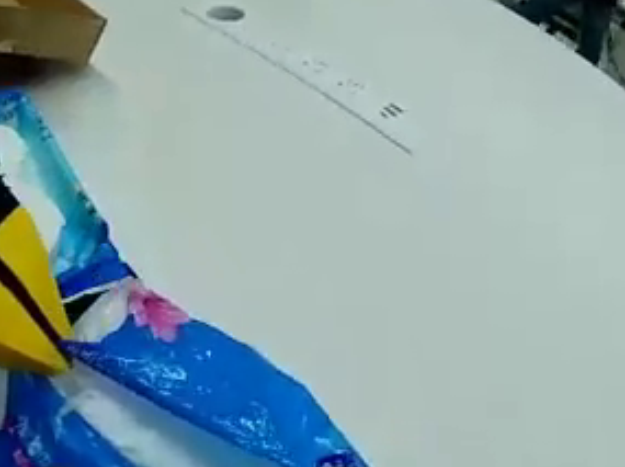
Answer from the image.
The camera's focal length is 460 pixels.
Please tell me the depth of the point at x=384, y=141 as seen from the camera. 34.6 centimetres
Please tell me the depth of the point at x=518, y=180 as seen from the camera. 36.0 centimetres
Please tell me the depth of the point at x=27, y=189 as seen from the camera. 20.0 centimetres
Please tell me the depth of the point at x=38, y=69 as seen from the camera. 32.6 centimetres
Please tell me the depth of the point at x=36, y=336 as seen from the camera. 11.1 centimetres
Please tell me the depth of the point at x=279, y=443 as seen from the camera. 11.4 centimetres
